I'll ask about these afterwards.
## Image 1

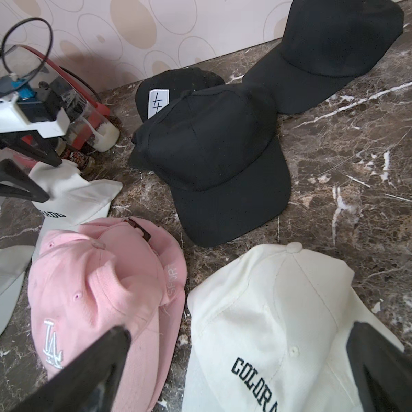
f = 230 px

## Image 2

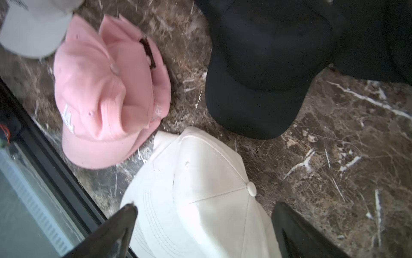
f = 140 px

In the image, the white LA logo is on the left.
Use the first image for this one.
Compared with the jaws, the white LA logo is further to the left in the image.
